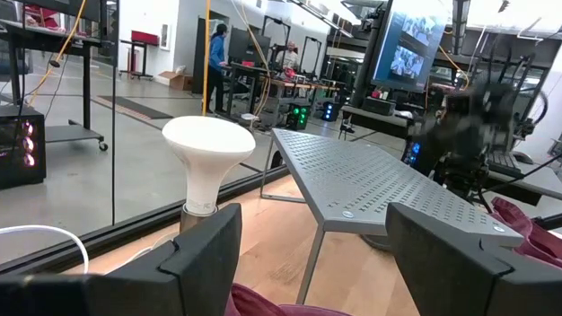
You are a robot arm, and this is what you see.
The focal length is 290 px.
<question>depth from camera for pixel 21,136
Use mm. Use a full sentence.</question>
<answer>The distance from the camera to pixel 21,136 is 1828 millimeters.</answer>
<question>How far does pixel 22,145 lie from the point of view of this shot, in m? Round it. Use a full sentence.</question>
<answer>The camera sees pixel 22,145 at a depth of 1.85 meters.</answer>
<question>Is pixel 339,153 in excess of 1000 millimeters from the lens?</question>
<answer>no</answer>
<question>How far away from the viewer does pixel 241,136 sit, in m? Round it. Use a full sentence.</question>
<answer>Pixel 241,136 appears at a camera distance of 0.33 meters.</answer>
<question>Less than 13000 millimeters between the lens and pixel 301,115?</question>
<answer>yes</answer>
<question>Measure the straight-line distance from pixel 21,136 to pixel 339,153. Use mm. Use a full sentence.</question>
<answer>As the crow flies, pixel 21,136 to pixel 339,153 is 2194 millimeters.</answer>
